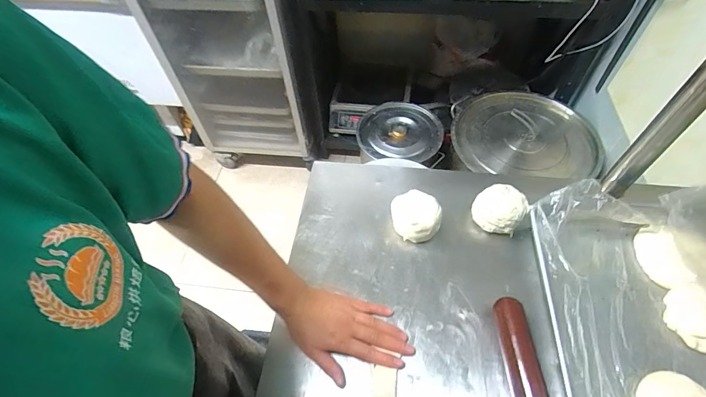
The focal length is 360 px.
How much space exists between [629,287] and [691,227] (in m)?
0.130

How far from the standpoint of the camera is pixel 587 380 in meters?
0.441

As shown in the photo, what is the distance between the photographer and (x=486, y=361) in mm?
464

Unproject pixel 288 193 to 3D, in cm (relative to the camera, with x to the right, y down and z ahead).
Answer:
(-30.6, -2.4, 168.3)

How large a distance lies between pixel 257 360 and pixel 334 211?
1.061 ft

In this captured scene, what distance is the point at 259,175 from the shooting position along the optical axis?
1893mm

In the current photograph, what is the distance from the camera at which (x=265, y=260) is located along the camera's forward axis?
17.64 inches

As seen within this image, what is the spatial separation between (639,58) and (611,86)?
116 mm

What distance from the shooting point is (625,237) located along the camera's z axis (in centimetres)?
55.3

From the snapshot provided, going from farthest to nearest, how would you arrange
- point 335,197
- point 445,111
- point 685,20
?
point 445,111 → point 685,20 → point 335,197

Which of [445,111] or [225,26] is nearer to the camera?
[225,26]

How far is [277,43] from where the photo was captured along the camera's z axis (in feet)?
3.926

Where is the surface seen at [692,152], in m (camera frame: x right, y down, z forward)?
(0.729, -0.100, 0.767)

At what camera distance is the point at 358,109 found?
1592 mm

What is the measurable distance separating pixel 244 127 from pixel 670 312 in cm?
151.1

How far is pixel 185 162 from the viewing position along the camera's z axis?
325 mm

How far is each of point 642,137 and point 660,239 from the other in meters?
0.155

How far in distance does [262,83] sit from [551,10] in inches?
40.08

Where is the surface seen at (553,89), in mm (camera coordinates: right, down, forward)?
(723, -393, 1288)

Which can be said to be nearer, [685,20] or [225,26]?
[685,20]

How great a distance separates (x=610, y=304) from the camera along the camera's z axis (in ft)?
1.651

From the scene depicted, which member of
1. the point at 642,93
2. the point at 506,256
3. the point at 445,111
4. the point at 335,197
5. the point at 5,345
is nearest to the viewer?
the point at 5,345

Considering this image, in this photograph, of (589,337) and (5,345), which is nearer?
(5,345)
